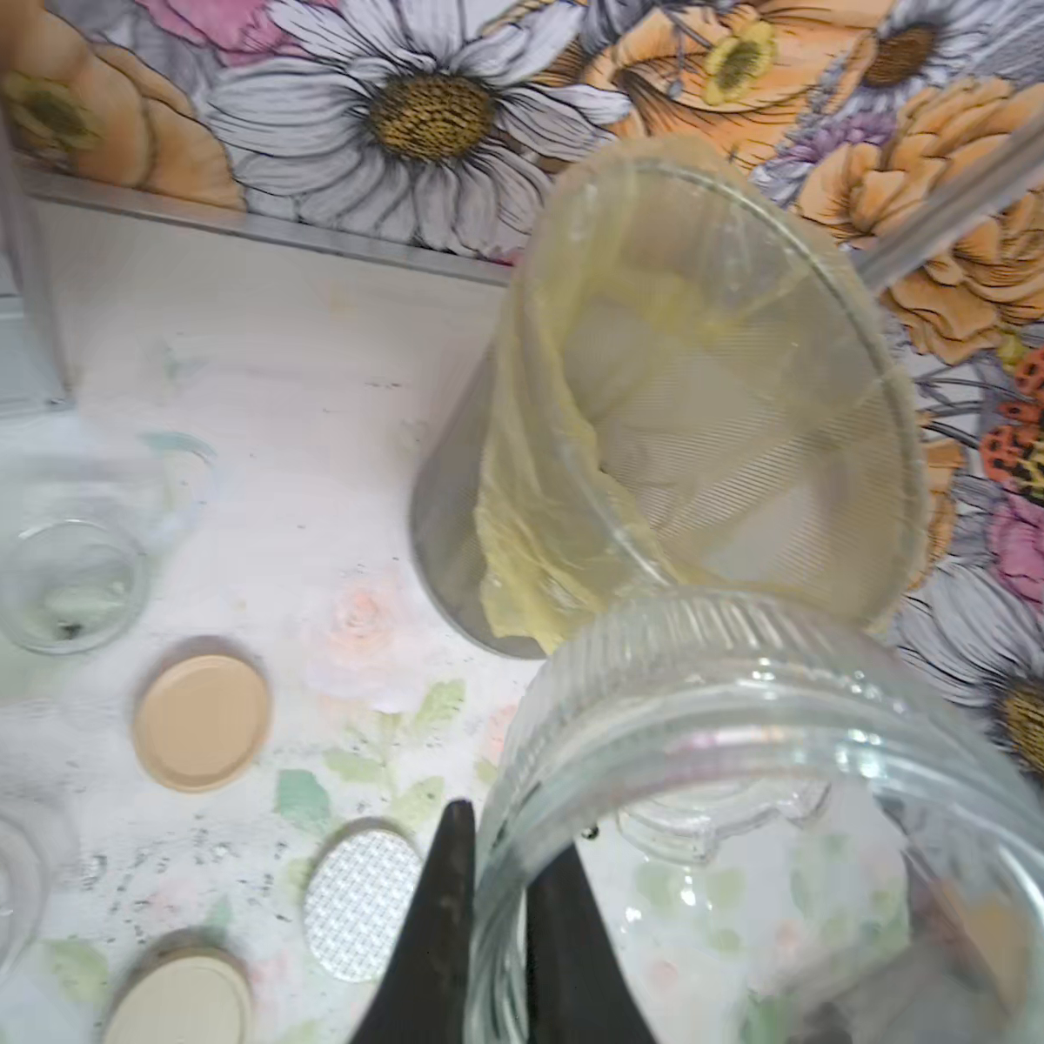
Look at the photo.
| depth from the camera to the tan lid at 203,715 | 384 mm |
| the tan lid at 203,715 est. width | 78 mm |
